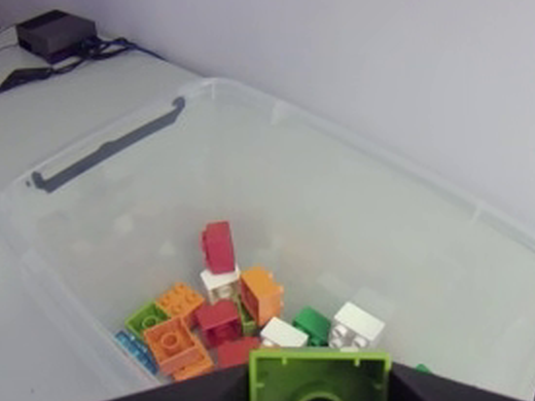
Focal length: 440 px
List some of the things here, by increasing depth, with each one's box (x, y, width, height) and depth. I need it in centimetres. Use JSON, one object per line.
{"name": "orange toy block", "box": [144, 319, 64, 55], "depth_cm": 29.9}
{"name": "white toy block", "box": [329, 302, 56, 46], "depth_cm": 30.2}
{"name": "red toy block", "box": [216, 337, 45, 31], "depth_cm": 31.1}
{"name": "red toy block", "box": [195, 300, 46, 48], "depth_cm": 32.0}
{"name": "orange toy block", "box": [239, 267, 45, 60], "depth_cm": 32.4}
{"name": "white toy block", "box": [261, 317, 48, 31], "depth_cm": 32.8}
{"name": "orange toy block", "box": [156, 282, 48, 47], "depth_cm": 34.2}
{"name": "white toy block", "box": [200, 267, 41, 37], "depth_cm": 34.4}
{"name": "red toy block", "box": [200, 222, 35, 52], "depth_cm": 34.6}

